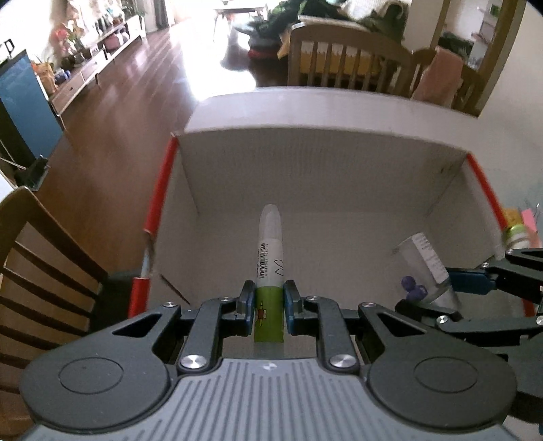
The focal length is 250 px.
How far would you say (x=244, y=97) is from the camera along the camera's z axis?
392 millimetres

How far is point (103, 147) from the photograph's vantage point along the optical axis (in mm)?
1452

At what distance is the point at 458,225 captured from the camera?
209 mm

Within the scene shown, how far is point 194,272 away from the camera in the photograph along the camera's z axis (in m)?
0.232

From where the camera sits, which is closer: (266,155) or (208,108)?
(266,155)

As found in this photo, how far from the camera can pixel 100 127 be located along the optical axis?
5.134 ft

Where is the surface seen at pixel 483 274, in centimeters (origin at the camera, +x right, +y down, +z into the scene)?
(15.0, 3.4, 12.8)

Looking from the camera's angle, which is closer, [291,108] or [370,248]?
[370,248]

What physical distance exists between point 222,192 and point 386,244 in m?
0.182

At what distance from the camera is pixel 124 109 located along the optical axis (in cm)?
168.2

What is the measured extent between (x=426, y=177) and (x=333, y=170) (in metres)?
0.107

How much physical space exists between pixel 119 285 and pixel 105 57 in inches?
112.36

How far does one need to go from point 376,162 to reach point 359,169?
1.8 cm

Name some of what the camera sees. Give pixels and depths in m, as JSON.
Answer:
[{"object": "white worktop", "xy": [305, 109], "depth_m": 0.379}, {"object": "box", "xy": [319, 217], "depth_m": 0.270}]

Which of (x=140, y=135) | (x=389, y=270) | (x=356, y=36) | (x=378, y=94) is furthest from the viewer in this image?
(x=140, y=135)

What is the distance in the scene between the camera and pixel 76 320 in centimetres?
83.8

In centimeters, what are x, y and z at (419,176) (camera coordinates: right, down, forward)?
(15.8, -5.2, 23.0)

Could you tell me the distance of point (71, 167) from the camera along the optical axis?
135.2 cm
